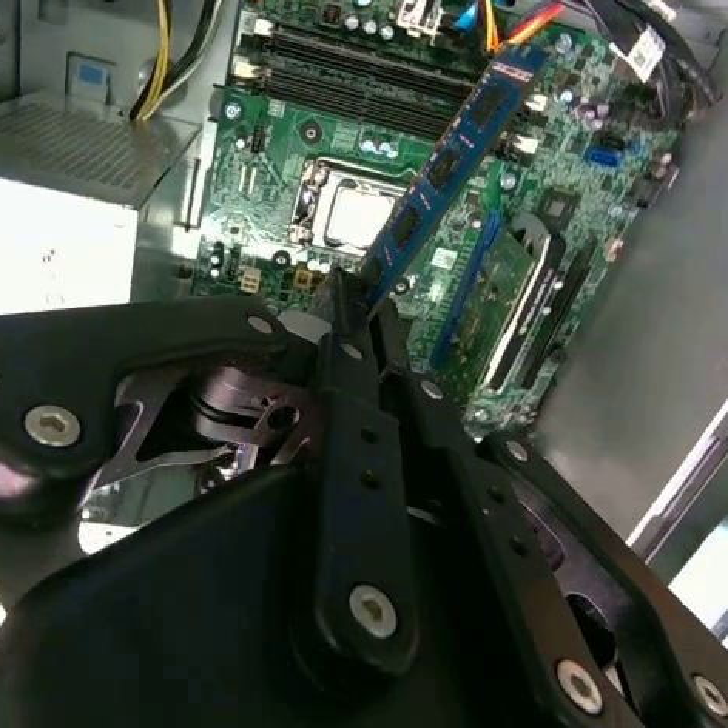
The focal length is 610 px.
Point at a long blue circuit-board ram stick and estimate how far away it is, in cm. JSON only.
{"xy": [512, 73], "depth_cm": 14.3}
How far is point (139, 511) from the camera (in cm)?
27.4
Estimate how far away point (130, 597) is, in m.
0.062
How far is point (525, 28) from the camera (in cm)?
26.9
